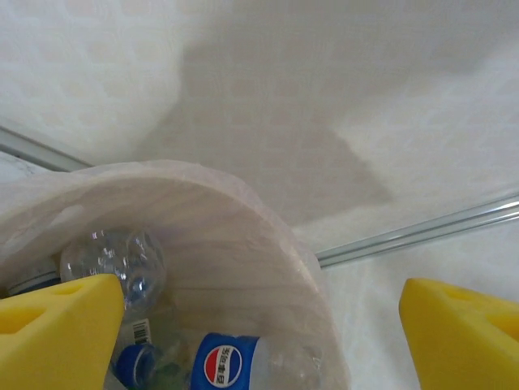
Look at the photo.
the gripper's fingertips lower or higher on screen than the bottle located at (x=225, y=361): higher
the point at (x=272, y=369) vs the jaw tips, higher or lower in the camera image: lower
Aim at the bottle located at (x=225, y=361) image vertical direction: down
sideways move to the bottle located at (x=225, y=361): 2.5 cm left
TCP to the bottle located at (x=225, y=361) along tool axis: 6.5 cm
